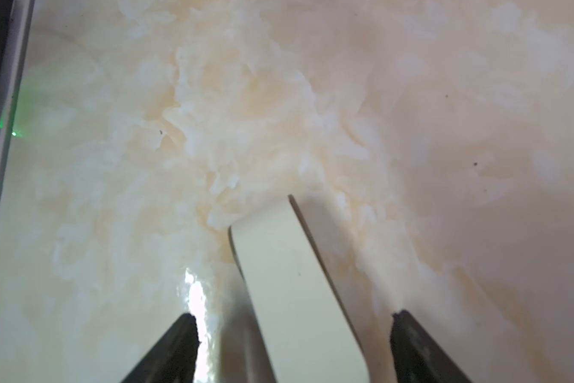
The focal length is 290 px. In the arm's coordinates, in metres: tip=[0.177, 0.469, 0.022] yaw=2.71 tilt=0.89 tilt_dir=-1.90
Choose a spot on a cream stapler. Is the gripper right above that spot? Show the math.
Cream stapler: pixel (284, 262)
Spot straight below the gripper: (289, 328)
Offset right in the image ≈ 0.001 m
Offset up in the image ≈ 0.017 m
Image right, in the arm's axes = (cos(yaw), sin(yaw)) = (cos(2.71), sin(2.71)) = (-0.908, 0.418)
Image up, in the arm's axes = (-sin(yaw), cos(yaw)) = (-0.418, -0.908)
Move = offset right * image right + offset up * image up = 0.001 * (-0.908, 0.418) + 0.017 * (-0.418, -0.908) = (-0.008, -0.015) m
Goal = tip + move = (0.177, 0.469) + (-0.008, -0.015) = (0.169, 0.454) m
Distance to move = sqrt((-0.008)^2 + (-0.015)^2) = 0.017 m
Lined up (within 0.02 m)? 0.017 < 0.02, so yes
